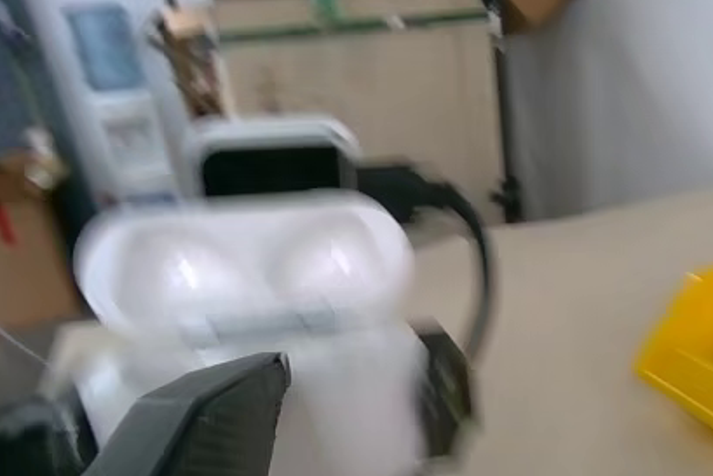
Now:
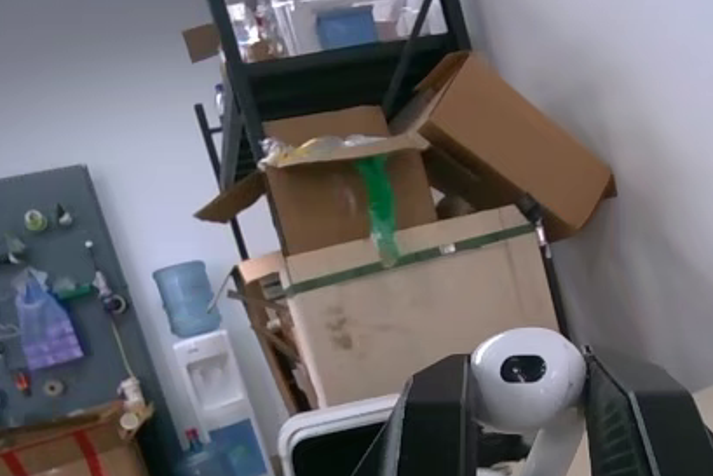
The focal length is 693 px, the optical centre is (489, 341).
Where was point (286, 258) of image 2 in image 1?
[215, 4]
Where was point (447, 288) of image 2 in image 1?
[387, 65]
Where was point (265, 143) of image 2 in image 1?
out of view
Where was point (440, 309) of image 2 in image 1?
[377, 87]
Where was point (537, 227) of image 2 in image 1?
[493, 14]
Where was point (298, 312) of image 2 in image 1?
[225, 70]
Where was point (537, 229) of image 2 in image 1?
[492, 16]
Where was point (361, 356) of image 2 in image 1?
hidden
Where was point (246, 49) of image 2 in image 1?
out of view
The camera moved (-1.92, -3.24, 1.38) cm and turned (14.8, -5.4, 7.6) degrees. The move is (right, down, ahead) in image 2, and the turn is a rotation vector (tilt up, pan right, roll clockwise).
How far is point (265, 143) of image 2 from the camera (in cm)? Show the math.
In image 1: out of view, so can't triangulate
Depth ≈ 98.4 cm
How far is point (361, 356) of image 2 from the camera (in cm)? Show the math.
In image 1: hidden, so can't triangulate
Depth ≈ 99.9 cm
